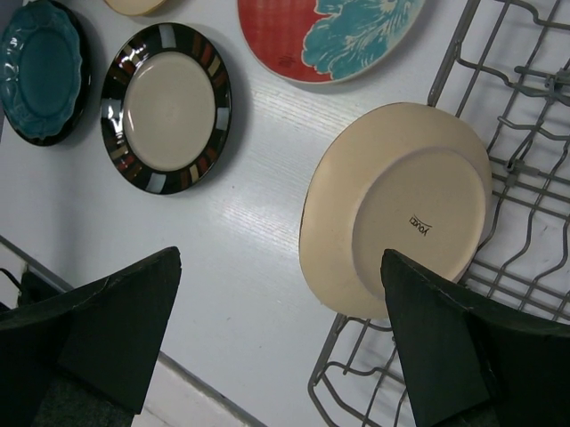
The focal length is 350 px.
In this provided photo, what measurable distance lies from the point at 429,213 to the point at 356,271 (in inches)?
3.01

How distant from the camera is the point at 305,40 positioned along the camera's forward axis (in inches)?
15.39

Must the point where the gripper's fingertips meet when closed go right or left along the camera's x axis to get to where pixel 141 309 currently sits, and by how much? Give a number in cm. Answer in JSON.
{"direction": "left", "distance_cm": 4.3}

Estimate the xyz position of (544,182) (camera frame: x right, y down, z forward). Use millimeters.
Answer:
(237, -27, 324)

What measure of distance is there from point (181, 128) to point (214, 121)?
0.06 m

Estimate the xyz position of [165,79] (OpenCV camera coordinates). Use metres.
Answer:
(-0.172, -0.180, 0.472)

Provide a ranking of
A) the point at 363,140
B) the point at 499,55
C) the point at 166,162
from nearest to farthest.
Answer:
1. the point at 363,140
2. the point at 499,55
3. the point at 166,162

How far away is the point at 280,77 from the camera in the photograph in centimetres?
41.8

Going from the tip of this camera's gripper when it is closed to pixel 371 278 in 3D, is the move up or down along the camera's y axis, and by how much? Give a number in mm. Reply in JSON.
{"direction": "down", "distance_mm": 34}

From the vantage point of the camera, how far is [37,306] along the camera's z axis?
0.09 metres

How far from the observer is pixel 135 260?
53.0 centimetres

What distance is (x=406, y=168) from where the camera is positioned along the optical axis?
10.01 inches

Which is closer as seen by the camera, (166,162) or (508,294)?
(508,294)

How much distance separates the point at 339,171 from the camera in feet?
0.84

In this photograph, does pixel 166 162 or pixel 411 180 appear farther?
pixel 166 162

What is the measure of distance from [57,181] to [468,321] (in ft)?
2.21

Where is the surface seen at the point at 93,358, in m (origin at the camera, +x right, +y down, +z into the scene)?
(-0.049, 0.036, 0.086)

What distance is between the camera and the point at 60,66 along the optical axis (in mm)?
537

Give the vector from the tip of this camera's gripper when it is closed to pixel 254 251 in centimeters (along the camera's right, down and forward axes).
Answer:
(-4.3, 3.2, 30.1)

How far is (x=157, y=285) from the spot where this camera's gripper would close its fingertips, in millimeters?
50

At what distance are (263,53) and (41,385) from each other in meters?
0.40

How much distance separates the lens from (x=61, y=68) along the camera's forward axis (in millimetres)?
536

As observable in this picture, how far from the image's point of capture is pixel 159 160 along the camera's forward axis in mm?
484

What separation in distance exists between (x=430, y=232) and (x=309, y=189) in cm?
10.7

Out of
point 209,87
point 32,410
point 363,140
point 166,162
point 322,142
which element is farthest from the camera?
point 166,162

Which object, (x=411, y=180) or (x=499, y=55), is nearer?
(x=411, y=180)

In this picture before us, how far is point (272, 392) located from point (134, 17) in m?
0.56
